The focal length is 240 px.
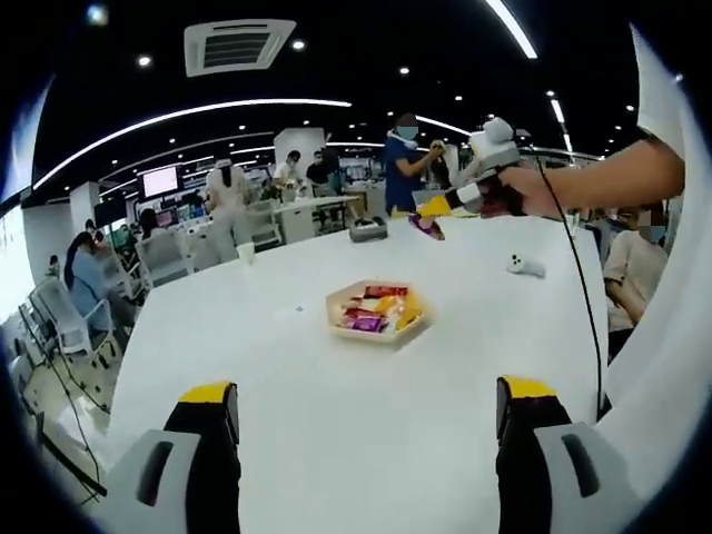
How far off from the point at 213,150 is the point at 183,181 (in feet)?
12.517

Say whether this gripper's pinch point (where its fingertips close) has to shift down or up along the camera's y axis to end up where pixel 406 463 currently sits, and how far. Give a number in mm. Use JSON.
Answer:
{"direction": "down", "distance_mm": 155}

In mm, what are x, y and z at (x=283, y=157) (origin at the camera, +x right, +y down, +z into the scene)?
(-1934, -2826, 5016)

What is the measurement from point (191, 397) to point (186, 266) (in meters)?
2.074

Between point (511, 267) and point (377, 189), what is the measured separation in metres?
4.579

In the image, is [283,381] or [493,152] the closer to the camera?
[493,152]

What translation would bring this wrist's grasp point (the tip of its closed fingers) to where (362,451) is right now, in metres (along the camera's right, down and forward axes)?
(0.002, 0.150, 0.087)

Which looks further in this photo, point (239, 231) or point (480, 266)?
point (239, 231)

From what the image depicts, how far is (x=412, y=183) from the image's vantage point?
1.622 metres

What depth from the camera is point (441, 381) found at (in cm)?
29.9

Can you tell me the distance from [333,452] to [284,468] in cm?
6.2

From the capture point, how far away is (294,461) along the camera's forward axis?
197 mm

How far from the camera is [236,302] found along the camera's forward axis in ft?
1.853

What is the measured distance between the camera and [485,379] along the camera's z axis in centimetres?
28.4

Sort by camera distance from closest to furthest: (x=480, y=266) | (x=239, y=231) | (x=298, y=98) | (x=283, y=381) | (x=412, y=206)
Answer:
(x=283, y=381), (x=480, y=266), (x=412, y=206), (x=239, y=231), (x=298, y=98)

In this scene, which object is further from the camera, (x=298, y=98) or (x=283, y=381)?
(x=298, y=98)

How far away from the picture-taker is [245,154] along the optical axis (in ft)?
16.542

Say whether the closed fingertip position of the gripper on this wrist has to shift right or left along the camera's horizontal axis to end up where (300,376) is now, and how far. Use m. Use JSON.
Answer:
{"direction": "left", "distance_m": 0.092}

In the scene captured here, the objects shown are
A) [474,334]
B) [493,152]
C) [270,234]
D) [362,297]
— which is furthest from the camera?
[270,234]

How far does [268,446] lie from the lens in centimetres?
21.2

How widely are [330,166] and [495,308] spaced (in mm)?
4051

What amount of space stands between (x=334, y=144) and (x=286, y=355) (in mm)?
6048

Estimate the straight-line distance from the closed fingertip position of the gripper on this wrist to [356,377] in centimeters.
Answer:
22.3

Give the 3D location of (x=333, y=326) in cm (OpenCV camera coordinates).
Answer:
(-5.2, 9.3, 40.7)

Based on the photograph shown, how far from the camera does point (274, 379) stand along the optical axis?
32.1 centimetres

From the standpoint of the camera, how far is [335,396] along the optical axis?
11.50 inches

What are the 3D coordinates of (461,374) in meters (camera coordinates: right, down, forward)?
(0.145, 0.149, 0.304)
